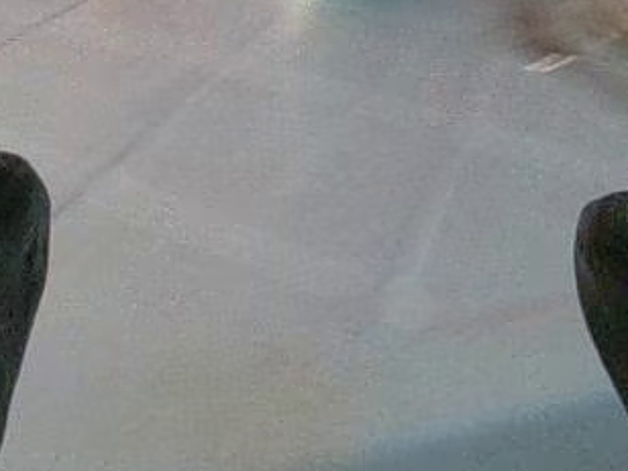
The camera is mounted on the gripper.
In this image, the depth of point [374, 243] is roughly 25.3 centimetres.
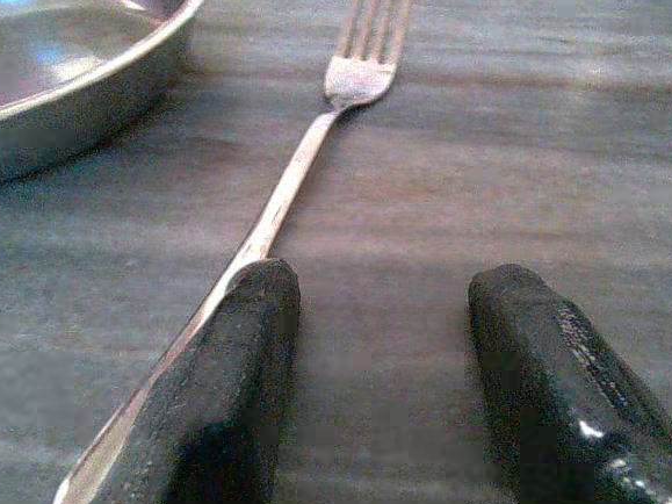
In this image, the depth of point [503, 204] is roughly 11.9 centimetres.
